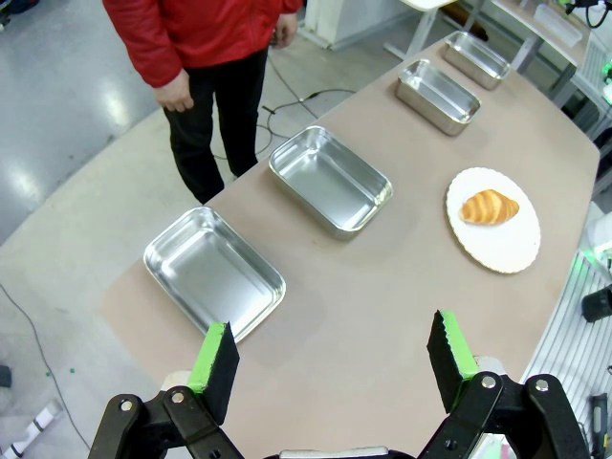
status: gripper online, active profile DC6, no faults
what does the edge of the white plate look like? scalloped, with a wavy rim
What's the z-distance of point (x=444, y=134) from the camera (inches)? Answer in JSON. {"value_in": 26.9}
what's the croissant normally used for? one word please eating
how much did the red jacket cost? i can't tell the jacket's price from a photo.
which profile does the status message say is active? the active profile is DC6.
How much more distant from the viewpoint is point (x=592, y=173) than point (x=233, y=197) (inches)? Answer in JSON. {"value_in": 6.7}
Depth to the croissant at (x=488, y=207), please. Measure in inches. Answer in JSON. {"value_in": 22.2}
Would you say point (x=396, y=40) lies more than 180 inches from where the camera is? Answer in JSON. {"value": false}
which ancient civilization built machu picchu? the inca
